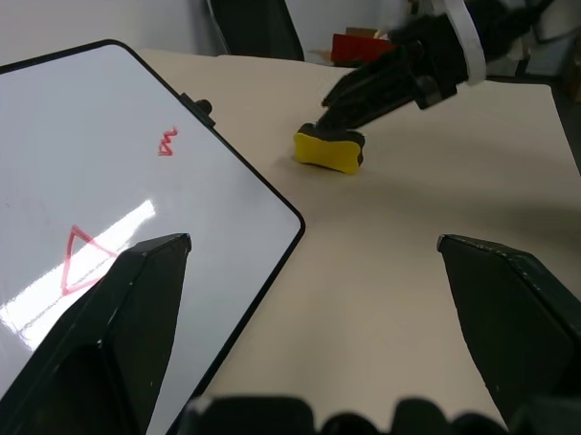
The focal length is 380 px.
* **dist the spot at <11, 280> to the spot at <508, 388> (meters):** 0.184
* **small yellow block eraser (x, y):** <330, 149>
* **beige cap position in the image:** not in the image
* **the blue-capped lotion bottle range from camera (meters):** can't see any blue-capped lotion bottle
